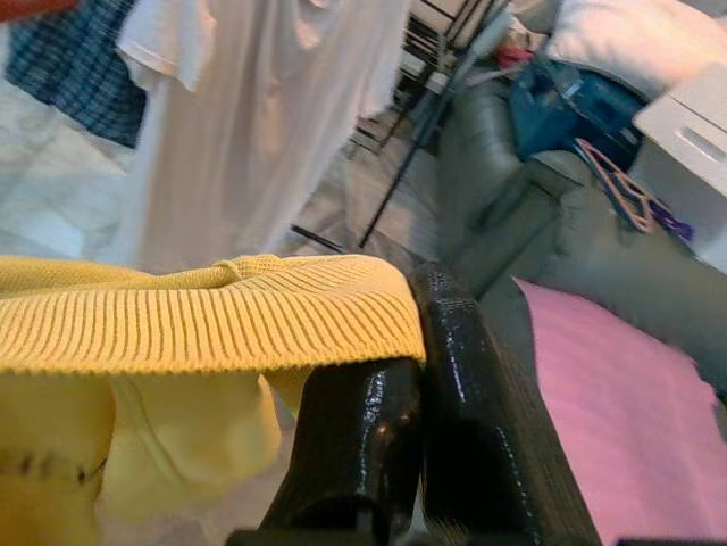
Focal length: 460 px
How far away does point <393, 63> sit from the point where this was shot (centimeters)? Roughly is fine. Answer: 70 centimeters
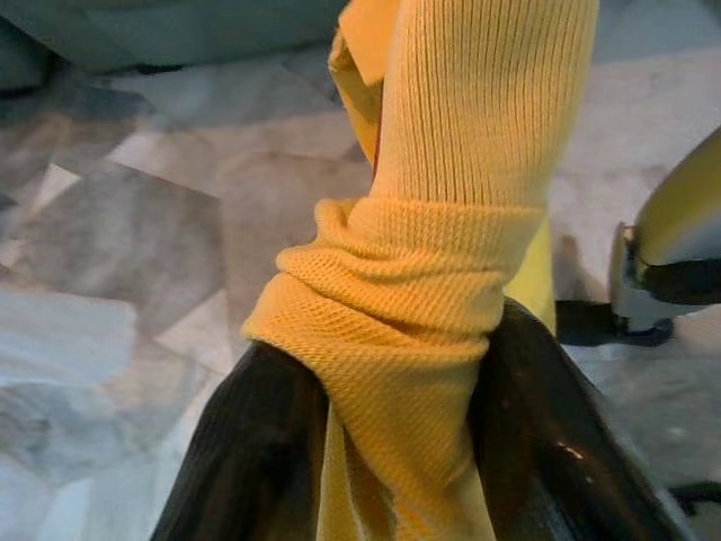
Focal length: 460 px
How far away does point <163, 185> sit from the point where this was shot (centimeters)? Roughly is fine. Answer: 95 centimeters
